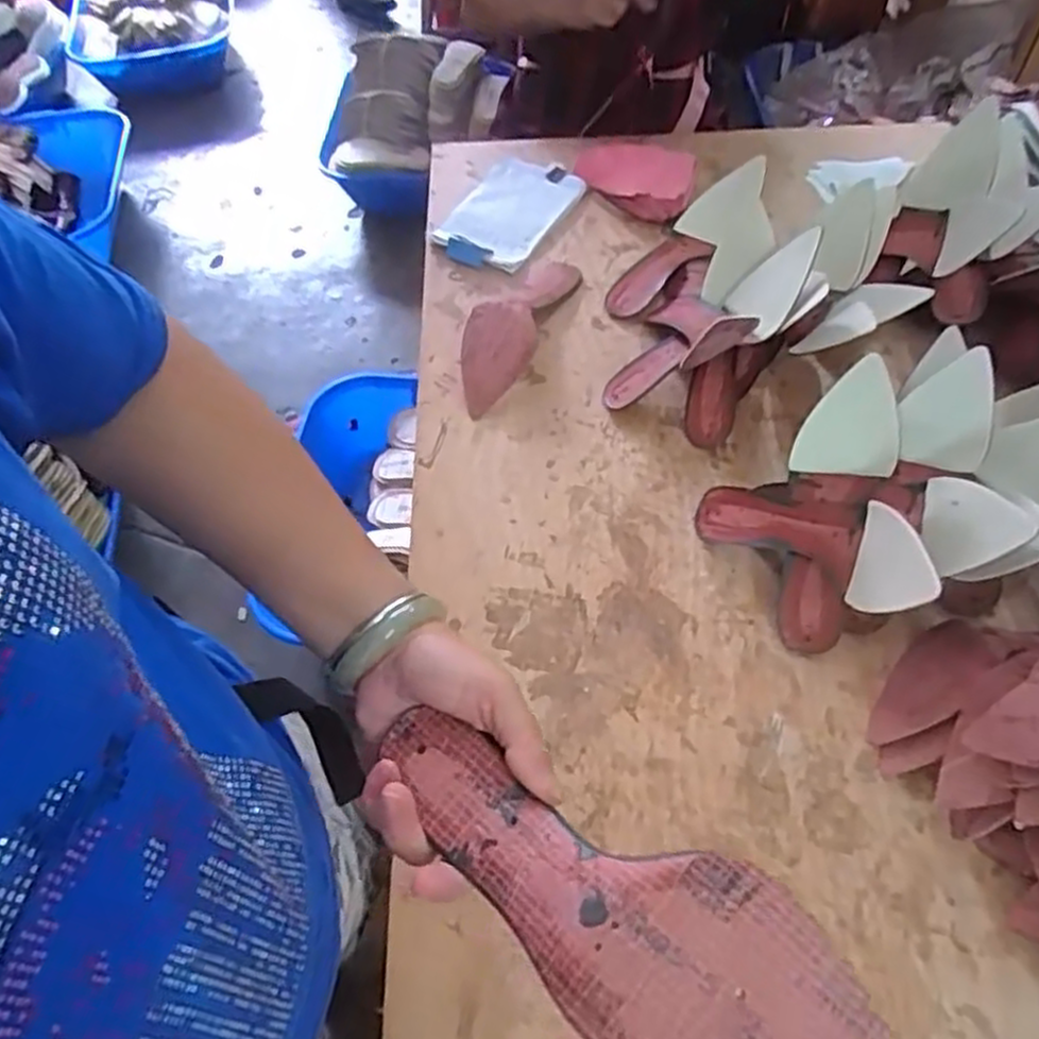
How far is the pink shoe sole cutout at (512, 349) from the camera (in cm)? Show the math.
Endpoints: (566, 263), (469, 416)
Real size ≈ 20.6 cm
Size in pixels = √((566 − 469)² + (416 − 263)²) = 181 px
Focal length ≈ 800 px
Distance from the camera = focal length × real size / size in pixels = 800 × 20.6 / 181 = 91.0 cm
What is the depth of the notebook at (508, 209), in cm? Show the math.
Endpoints: (555, 164), (464, 264)
Real size ≈ 17.6 cm
Size in pixels = √((555 − 464)² + (264 − 164)²) = 135 px
Distance from the camera = focal length × real size / size in pixels = 800 × 17.6 / 135 = 104.3 cm
